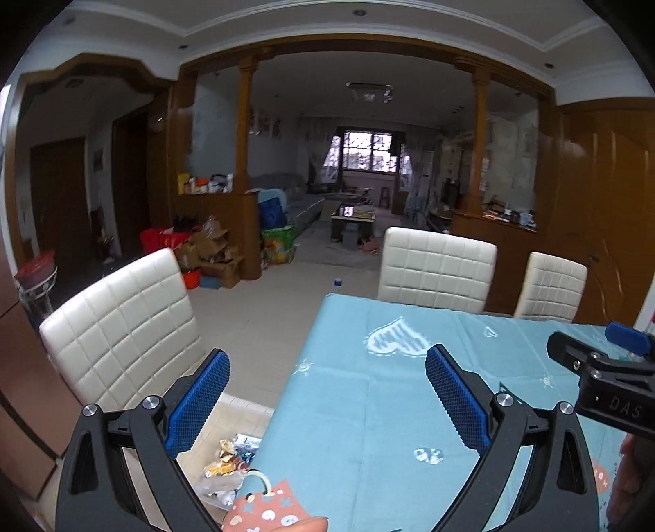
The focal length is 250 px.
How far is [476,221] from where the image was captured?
70.83 inches

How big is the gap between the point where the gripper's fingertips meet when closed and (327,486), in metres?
0.295

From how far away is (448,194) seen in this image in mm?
4173

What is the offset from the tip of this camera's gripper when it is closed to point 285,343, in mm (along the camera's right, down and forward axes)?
(-291, 416, 1532)

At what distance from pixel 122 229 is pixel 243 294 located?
7.306 ft

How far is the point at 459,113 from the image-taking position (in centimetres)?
331.6

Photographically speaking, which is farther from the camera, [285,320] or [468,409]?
[285,320]

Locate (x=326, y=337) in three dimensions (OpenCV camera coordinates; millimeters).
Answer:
(-2, 139, 583)

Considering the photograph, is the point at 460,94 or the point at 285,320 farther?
the point at 460,94

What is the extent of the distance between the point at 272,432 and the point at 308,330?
1465 mm

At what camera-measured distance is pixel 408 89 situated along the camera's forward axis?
2.858 meters

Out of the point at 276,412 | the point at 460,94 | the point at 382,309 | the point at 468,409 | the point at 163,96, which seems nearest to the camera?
the point at 468,409

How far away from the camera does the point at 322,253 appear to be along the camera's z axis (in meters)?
3.196

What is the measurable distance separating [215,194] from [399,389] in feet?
7.518

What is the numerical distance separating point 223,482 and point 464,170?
4.786 m

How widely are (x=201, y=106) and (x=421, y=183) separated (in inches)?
179.39

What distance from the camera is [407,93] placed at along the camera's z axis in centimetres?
302.9

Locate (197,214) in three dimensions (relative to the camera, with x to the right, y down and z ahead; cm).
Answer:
(-130.3, -63.2, 221.2)

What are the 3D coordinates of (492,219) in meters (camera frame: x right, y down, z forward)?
(1.392, -0.491, 1.758)

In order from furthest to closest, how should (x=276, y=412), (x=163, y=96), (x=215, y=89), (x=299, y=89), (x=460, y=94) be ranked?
1. (x=299, y=89)
2. (x=460, y=94)
3. (x=215, y=89)
4. (x=163, y=96)
5. (x=276, y=412)

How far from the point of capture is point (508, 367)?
18.68 inches

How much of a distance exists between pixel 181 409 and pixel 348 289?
2.355 metres

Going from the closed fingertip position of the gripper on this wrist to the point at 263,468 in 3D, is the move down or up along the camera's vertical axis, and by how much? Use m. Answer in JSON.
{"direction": "down", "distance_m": 0.248}

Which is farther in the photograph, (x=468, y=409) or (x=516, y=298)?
(x=516, y=298)

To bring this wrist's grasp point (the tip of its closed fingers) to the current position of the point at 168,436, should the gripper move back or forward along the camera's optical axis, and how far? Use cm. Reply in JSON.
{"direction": "back", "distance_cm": 7.6}

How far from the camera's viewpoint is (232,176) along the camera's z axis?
210.8cm

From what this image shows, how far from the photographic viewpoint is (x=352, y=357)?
52.4 cm
